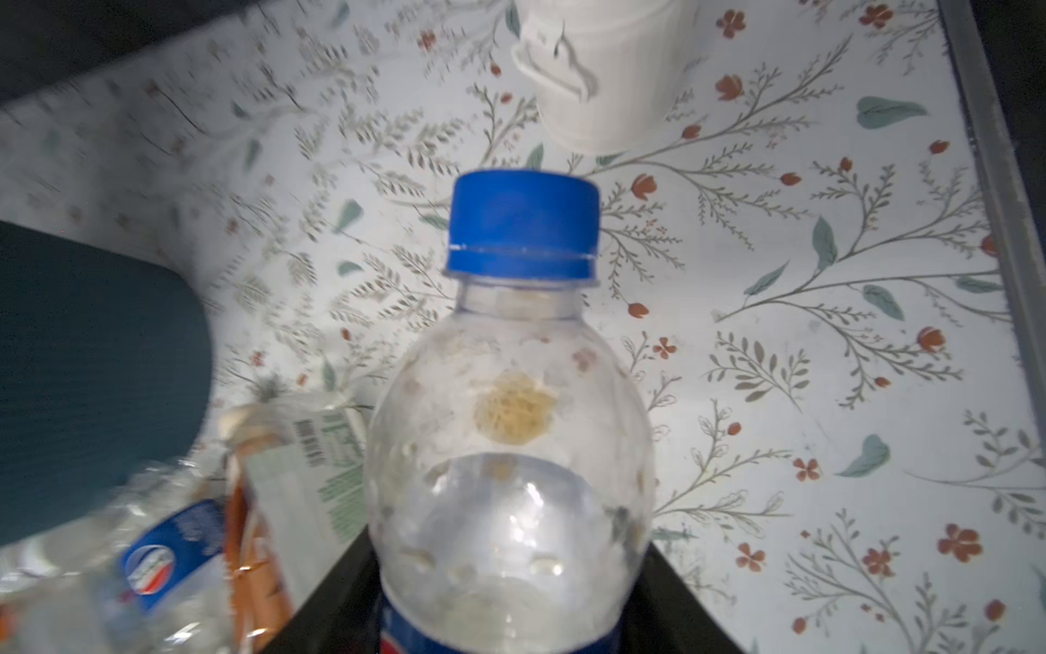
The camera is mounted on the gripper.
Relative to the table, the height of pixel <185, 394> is 18 mm.
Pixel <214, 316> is 0 mm above the table.
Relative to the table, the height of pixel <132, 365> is 59 mm.
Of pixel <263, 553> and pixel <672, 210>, pixel <263, 553> is higher.
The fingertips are 145 mm off the table.
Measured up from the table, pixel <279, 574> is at 60 mm.
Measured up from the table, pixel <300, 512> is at 56 mm.
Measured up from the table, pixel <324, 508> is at 52 mm.
